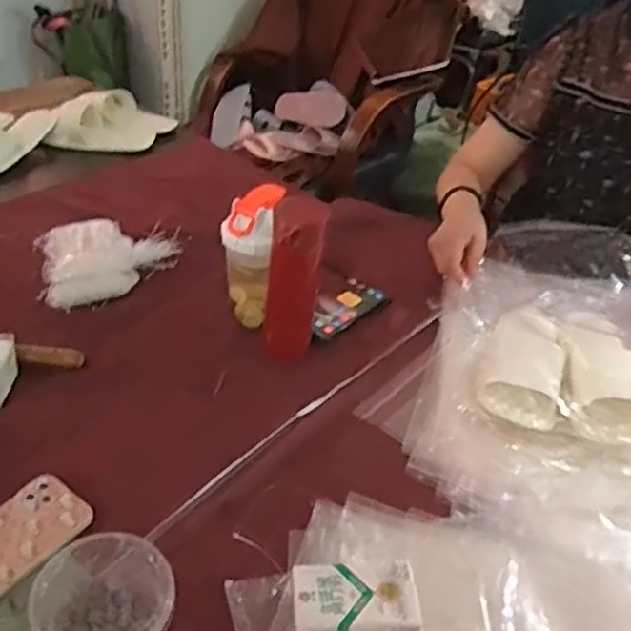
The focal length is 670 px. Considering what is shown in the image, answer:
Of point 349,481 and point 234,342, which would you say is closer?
point 349,481

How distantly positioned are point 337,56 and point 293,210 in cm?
128.4

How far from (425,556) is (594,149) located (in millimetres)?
704

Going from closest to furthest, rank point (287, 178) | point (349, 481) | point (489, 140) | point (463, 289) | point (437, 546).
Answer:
point (437, 546), point (349, 481), point (463, 289), point (489, 140), point (287, 178)

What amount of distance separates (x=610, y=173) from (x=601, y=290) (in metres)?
0.178

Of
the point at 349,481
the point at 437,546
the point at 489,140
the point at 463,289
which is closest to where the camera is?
the point at 437,546

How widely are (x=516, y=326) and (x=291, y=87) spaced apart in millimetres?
1259

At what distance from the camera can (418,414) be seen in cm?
81.2

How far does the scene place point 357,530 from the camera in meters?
0.674

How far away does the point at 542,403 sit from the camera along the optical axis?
31.75 inches

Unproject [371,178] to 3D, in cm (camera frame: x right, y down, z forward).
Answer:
(16.7, -41.6, 206.3)

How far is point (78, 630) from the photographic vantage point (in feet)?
1.786

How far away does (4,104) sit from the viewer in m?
1.379

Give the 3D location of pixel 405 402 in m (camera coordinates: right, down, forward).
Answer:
(0.110, 0.107, 0.832)

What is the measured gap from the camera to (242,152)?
1.792m

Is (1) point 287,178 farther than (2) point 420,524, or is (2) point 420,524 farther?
(1) point 287,178

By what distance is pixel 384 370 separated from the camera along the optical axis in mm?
874

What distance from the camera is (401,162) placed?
82.23 inches

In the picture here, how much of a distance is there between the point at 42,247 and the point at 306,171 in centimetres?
91.6

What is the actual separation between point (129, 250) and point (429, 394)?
1.535 feet

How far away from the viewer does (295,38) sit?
1883mm

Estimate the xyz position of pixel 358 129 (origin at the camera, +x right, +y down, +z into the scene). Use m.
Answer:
(0.106, -0.468, 1.704)

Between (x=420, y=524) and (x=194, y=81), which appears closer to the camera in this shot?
(x=420, y=524)
